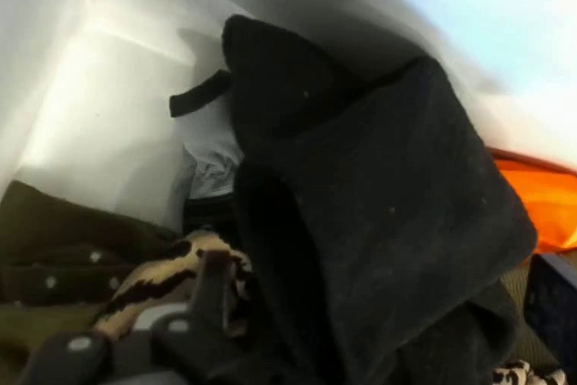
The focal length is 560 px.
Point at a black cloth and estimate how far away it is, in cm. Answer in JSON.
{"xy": [375, 197], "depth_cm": 14.4}
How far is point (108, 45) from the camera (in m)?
0.21
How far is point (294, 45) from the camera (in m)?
0.16
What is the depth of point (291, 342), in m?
0.14
